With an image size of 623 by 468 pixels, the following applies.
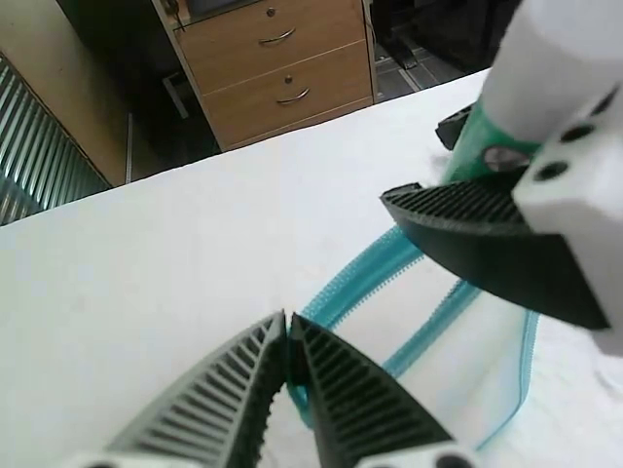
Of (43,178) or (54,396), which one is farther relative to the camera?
(43,178)

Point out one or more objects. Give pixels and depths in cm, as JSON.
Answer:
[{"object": "wooden drawer cabinet", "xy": [272, 67], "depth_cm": 157.2}]

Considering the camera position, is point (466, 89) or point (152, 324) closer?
point (152, 324)

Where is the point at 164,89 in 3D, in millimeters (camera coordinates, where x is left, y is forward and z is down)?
(840, 2527, -835)

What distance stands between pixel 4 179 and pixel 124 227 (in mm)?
647

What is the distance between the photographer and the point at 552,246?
0.079 metres

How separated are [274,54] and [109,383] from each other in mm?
1343

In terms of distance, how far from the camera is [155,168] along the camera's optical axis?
7.405ft

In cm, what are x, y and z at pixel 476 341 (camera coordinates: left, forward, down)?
(-14.2, 37.9, 9.1)

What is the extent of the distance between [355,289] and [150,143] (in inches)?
94.74

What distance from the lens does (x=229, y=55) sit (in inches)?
59.07

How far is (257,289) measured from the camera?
480 millimetres

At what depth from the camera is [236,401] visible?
0.096 metres

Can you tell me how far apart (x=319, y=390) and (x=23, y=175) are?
125.6cm

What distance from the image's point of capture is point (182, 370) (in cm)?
43.7

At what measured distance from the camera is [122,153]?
1.830m

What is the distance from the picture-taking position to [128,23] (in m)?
2.226

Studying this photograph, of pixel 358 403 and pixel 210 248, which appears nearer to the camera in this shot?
pixel 358 403
